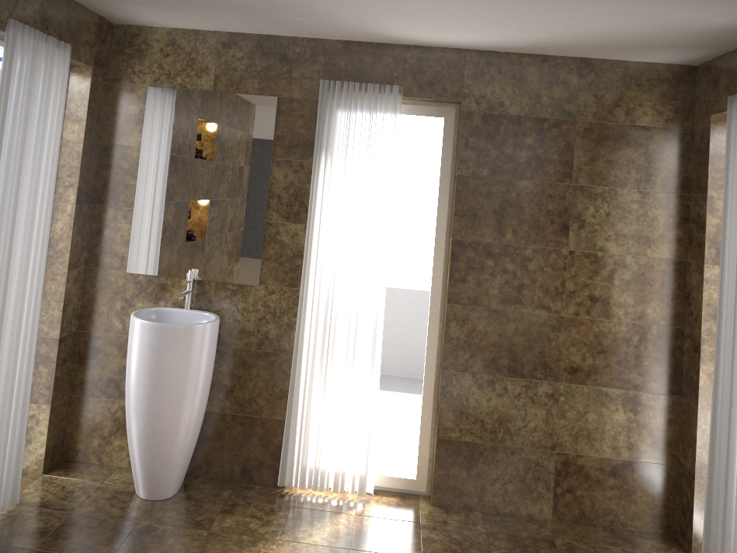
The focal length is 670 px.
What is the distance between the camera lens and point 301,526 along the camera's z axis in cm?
360

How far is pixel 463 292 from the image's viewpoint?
3808 millimetres

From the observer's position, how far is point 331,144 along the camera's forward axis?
3704 mm

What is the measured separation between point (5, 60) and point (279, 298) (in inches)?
73.3

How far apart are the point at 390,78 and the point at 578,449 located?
2246mm

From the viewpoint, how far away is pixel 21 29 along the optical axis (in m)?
2.78

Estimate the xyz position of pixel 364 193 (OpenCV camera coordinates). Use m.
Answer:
(-0.02, -0.46, 3.76)

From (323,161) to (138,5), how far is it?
129 cm

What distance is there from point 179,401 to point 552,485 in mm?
2014

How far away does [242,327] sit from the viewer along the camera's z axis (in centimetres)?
390

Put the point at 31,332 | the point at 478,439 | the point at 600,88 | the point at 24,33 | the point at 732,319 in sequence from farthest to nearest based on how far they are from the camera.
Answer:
the point at 478,439, the point at 600,88, the point at 31,332, the point at 732,319, the point at 24,33

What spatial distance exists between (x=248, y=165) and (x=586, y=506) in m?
2.58

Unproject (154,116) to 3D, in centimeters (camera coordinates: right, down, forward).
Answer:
(-124, -91, 377)

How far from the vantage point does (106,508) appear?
3.58 meters

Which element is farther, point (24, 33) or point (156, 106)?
point (156, 106)

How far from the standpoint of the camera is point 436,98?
368 cm

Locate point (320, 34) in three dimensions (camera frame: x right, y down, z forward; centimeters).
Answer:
(-27, -134, 357)

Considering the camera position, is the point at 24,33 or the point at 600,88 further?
the point at 600,88

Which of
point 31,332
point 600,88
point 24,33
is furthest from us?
point 600,88

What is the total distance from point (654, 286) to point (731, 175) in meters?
0.81

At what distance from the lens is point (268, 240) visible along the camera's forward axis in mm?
3830

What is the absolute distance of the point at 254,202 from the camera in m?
3.80

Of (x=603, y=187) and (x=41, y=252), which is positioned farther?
(x=603, y=187)
